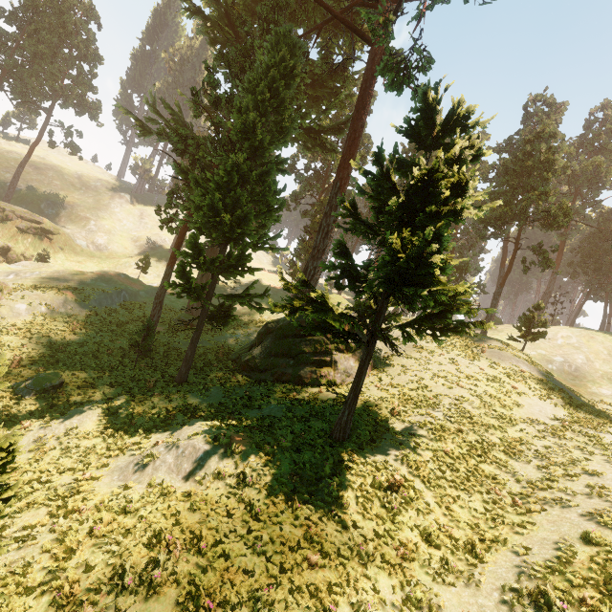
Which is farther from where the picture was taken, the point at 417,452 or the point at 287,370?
the point at 287,370

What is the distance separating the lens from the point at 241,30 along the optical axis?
25172 millimetres

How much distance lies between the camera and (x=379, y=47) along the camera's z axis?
2242 cm

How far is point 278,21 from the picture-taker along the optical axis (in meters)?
24.2

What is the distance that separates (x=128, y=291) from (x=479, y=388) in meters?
35.6

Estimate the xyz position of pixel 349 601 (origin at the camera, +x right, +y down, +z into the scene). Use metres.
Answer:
(1.11, 7.54, 7.82)

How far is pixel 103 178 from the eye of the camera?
79.5 metres

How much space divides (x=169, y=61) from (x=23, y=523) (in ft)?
318

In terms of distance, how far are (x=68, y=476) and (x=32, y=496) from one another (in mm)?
1323

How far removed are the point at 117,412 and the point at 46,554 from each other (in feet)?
29.8

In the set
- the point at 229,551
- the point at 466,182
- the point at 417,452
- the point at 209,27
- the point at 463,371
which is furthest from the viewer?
the point at 209,27

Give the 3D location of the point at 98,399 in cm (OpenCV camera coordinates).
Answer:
(-1232, 555, 1820)

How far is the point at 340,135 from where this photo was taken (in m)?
32.6

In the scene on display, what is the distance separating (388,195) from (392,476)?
1220 cm

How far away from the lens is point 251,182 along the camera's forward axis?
63.7 feet

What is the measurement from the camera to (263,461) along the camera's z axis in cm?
1209

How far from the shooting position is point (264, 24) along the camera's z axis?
23.6 meters

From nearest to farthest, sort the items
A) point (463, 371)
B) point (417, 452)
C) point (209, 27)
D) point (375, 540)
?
1. point (375, 540)
2. point (417, 452)
3. point (463, 371)
4. point (209, 27)

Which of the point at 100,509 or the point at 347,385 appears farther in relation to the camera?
the point at 347,385

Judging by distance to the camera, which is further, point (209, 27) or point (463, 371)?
point (209, 27)

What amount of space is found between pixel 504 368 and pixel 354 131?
21.0m

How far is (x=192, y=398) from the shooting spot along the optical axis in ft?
61.5

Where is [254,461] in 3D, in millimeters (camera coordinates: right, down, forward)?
(-1997, 6066, 11945)
